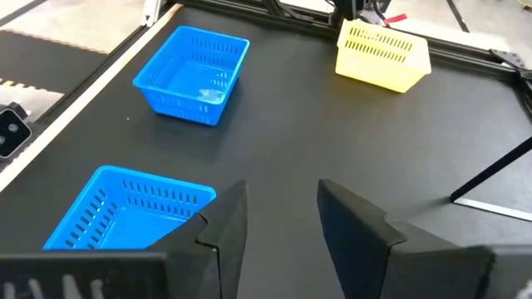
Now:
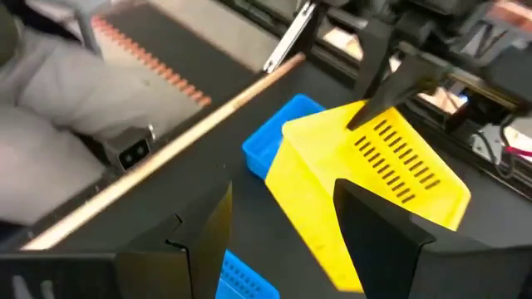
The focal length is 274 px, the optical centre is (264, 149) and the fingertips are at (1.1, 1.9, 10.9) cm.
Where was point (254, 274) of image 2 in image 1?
[192, 185]
